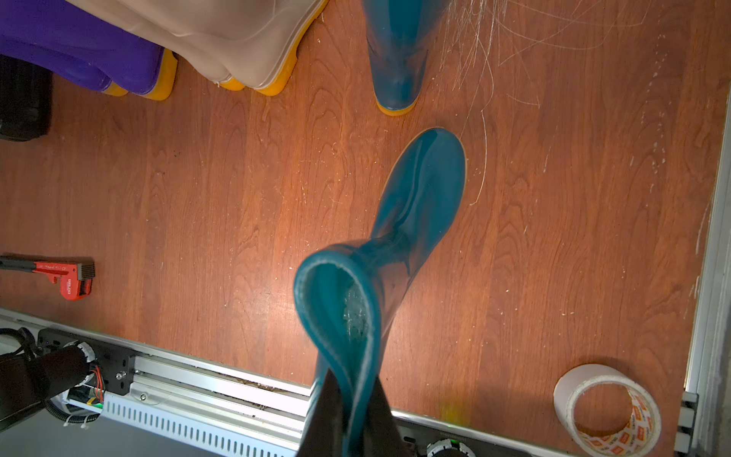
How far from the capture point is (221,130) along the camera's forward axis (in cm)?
38.8

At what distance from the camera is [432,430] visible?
0.340m

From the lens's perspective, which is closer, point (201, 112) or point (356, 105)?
point (356, 105)

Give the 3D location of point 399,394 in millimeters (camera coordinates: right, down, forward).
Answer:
(66, 222, 357)

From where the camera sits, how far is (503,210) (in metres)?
0.331

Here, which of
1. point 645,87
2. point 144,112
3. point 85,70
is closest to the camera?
point 645,87

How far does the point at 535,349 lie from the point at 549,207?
6.72 inches

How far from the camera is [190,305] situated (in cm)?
40.5

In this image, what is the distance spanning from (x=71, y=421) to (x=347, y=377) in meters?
0.643

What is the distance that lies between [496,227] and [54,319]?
731 mm

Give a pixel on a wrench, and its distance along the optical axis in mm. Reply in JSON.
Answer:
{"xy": [66, 277], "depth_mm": 416}

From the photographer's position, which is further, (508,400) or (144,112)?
(144,112)

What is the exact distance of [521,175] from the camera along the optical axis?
1.071 ft

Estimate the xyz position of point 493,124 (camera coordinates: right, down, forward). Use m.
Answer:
(0.182, -0.120, 0.329)

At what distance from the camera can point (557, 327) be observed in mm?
326

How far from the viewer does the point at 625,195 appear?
30.9 centimetres

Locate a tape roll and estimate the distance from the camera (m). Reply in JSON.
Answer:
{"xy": [605, 412], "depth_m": 0.318}

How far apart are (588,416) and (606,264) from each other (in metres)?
0.178

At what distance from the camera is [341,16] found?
1.168ft
